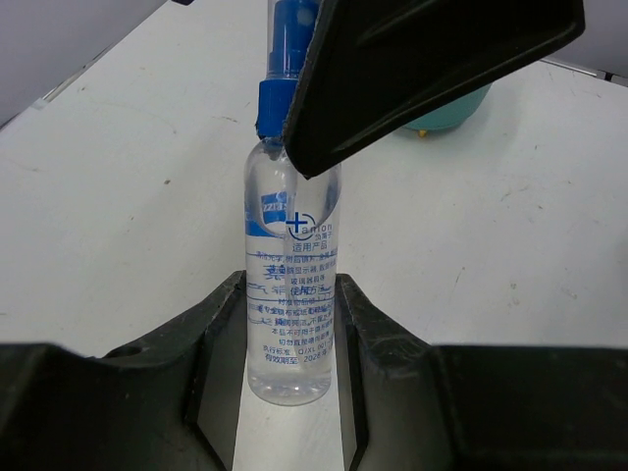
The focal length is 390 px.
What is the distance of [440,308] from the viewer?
360mm

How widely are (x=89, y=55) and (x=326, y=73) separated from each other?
61.4cm

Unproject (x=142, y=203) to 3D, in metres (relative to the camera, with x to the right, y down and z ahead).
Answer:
(-0.180, -0.039, 0.421)

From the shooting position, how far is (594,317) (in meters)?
0.352

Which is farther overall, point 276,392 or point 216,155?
point 216,155

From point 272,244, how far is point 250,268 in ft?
0.044

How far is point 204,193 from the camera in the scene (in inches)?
16.72

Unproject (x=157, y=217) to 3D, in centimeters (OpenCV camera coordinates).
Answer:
(-16.0, -2.3, 41.2)

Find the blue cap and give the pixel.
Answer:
(276,106)

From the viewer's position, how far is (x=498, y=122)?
0.460 m

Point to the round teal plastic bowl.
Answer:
(449,111)

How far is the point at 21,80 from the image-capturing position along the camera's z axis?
1.632 feet

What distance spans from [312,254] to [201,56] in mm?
500

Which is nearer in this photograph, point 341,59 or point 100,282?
point 341,59

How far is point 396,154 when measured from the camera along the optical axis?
1.451 ft

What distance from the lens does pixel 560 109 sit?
0.467m

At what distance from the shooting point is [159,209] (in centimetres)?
41.7

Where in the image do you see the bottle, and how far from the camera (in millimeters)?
(291,294), 126 millimeters

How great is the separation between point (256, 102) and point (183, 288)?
25.4 centimetres

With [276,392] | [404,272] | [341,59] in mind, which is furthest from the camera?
[404,272]
